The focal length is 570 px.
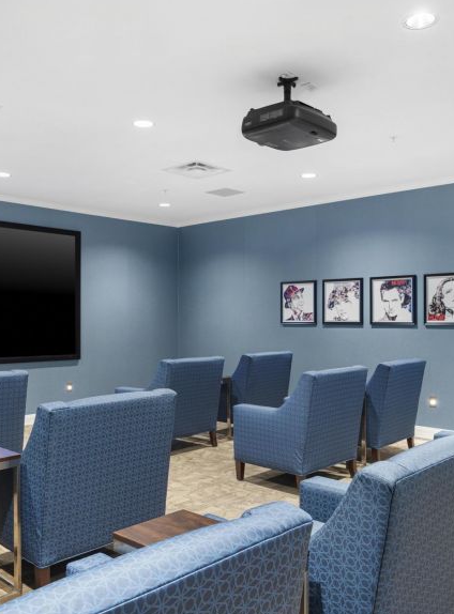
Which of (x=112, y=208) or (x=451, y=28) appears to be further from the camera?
(x=112, y=208)

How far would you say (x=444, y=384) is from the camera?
5.07 meters

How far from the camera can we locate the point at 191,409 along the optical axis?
4433 millimetres

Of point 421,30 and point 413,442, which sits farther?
point 413,442

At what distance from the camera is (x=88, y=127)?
3675 millimetres

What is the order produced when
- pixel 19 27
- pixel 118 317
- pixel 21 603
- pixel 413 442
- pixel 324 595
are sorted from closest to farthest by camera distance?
pixel 21 603, pixel 324 595, pixel 19 27, pixel 413 442, pixel 118 317

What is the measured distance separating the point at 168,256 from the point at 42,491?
5.53 metres

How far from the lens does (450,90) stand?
3.09 metres

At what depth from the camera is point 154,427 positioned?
2379 mm

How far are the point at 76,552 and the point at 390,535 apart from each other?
1460 mm

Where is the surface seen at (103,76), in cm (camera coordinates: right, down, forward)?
(-63, -117, 290)

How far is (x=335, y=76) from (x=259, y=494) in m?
2.42

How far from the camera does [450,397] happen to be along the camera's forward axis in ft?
16.5

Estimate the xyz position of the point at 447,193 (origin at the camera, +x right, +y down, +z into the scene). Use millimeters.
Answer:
(1968, -1020, 5102)

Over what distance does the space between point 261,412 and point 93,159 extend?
2.37 m

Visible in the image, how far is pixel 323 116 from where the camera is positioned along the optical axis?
294 cm

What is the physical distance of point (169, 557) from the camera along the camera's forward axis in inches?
31.7

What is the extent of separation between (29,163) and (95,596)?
14.3ft

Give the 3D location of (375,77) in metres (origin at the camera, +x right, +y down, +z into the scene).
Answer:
(0.76, -1.18, 2.94)

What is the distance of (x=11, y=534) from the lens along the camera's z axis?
7.11ft

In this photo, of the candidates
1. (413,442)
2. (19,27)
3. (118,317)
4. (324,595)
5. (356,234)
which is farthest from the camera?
(118,317)

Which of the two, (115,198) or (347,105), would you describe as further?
(115,198)

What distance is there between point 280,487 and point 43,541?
1.87 m
